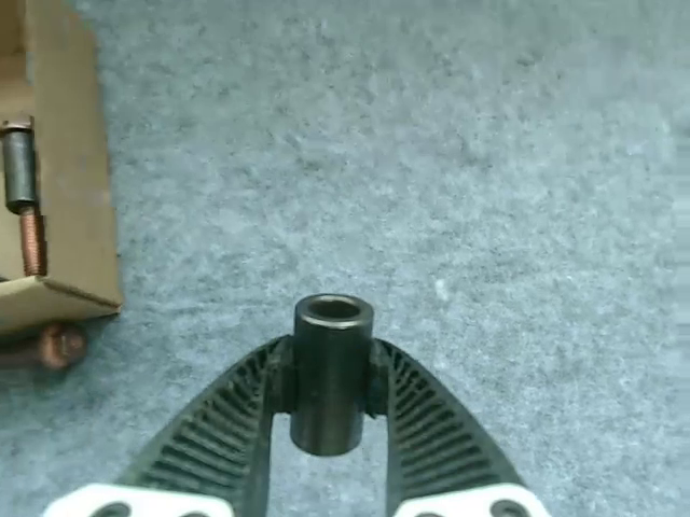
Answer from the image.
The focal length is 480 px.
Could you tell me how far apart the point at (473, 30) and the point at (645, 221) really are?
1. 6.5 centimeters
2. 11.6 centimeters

2

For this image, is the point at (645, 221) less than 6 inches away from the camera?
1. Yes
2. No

2

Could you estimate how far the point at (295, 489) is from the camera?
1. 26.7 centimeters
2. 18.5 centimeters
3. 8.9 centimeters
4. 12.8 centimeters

2

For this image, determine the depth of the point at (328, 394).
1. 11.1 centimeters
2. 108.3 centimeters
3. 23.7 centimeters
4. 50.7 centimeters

1

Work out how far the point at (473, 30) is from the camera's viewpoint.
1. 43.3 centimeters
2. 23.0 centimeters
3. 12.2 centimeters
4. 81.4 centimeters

2

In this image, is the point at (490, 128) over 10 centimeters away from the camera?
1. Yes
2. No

1

